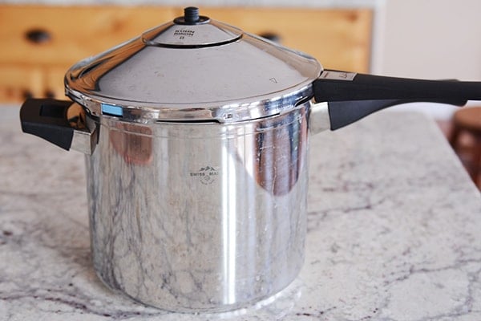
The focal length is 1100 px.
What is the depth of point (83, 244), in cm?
129.3
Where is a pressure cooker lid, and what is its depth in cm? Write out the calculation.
Position in the image: (192, 75)
Edges: (65, 79), (320, 70)
Apparent span = √((320 - 65)² + (79 - 70)²) = 255 px
Real span ≈ 25.1 cm
Distance = focal length × real span / apparent span = 1100 × 25.1 / 255 = 108.3 cm
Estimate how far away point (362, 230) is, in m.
1.32
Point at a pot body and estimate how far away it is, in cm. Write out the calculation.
Position in the image: (200, 209)
Edges: (90, 228), (305, 193)
Apparent span = √((305 - 90)² + (228 - 193)²) = 218 px
Real span ≈ 21.9 cm
Distance = focal length × real span / apparent span = 1100 × 21.9 / 218 = 110.5 cm
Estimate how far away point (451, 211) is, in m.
1.36
